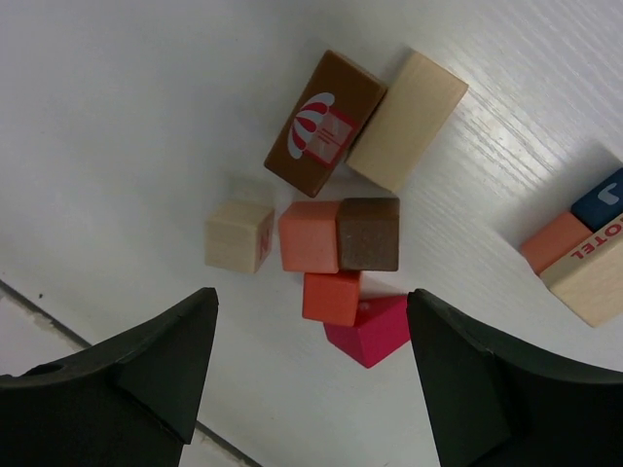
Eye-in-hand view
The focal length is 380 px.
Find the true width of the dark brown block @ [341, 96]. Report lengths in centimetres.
Approximately 3 cm.
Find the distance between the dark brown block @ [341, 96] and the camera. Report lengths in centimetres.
Approximately 16 cm.
